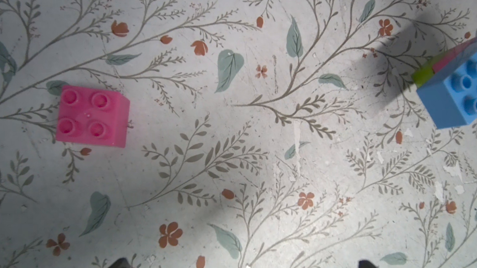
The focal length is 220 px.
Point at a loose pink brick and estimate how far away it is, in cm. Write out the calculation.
Pixel: (93, 117)
Edge pixels: (90, 144), (96, 89)
Size in pixels = sqrt((96 - 90)^2 + (144 - 89)^2) = 55 px
Real size ≈ 3.1 cm
Distance = focal length * real size / size in pixels = 220 * 3.1 / 55 = 12.4 cm
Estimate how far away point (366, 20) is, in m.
0.194
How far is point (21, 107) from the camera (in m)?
0.140
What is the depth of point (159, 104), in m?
0.156
